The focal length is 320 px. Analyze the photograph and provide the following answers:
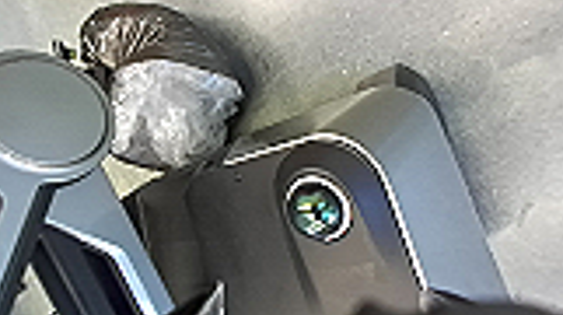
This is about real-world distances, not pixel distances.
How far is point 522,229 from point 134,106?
1.899 feet

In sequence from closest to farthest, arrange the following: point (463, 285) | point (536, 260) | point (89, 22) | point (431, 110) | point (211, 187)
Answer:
point (463, 285)
point (431, 110)
point (211, 187)
point (536, 260)
point (89, 22)

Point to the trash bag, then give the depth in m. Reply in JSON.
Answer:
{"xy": [169, 103], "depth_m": 0.490}

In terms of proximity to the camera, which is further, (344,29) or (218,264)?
(344,29)

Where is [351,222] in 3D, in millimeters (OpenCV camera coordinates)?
(50, 47, 228)

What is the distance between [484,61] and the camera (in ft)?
1.277

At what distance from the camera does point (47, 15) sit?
91.3 centimetres

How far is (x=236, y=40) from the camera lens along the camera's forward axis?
573 millimetres

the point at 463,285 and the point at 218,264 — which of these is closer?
the point at 463,285

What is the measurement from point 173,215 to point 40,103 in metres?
0.232

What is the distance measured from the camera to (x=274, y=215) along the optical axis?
0.278 metres

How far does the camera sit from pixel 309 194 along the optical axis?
231 mm

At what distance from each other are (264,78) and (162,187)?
25.5cm

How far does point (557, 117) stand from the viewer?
36.8cm

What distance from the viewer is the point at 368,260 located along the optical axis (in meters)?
0.231

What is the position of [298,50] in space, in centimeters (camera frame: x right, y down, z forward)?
(2.9, -17.5, 51.5)

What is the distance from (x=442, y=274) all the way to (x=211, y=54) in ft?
1.545

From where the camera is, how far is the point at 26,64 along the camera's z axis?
270 millimetres
